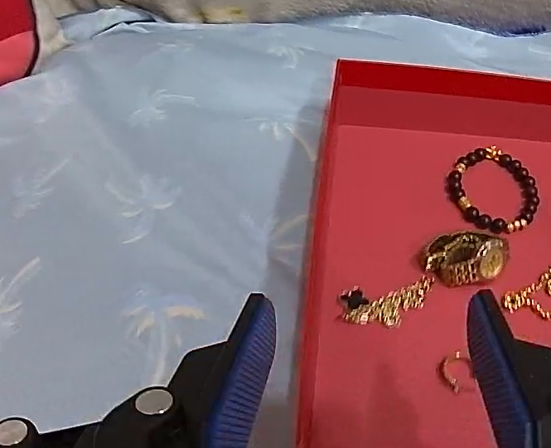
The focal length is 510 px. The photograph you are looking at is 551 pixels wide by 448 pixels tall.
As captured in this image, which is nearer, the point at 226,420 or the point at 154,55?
the point at 226,420

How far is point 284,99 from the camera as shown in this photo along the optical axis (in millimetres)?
342

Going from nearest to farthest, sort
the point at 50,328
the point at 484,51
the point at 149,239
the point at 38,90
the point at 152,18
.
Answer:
the point at 50,328, the point at 149,239, the point at 38,90, the point at 484,51, the point at 152,18

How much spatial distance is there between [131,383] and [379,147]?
203 millimetres

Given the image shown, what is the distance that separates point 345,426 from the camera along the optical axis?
190 mm

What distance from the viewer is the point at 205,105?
333 mm

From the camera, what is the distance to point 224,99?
1.114 ft

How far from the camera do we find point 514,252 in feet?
0.817

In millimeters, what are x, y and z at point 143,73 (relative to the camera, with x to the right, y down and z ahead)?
(-100, -107, 355)

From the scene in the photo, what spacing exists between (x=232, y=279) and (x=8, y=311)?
0.116 m

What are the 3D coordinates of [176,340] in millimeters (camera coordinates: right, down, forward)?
(-45, 52, 220)

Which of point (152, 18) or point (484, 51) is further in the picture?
point (152, 18)

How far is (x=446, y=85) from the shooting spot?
297 millimetres

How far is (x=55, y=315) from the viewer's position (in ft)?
0.746

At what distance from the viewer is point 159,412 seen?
0.080m

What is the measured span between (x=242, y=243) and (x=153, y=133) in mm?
102

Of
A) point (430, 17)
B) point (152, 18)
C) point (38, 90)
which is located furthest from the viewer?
point (152, 18)

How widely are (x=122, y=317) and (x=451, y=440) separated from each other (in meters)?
0.153

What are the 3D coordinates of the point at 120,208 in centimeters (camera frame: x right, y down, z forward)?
(-8.7, -0.7, 27.5)

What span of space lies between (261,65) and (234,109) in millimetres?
59

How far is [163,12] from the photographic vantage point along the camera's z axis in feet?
1.474

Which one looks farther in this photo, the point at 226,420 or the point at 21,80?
the point at 21,80

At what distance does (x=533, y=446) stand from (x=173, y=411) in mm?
58
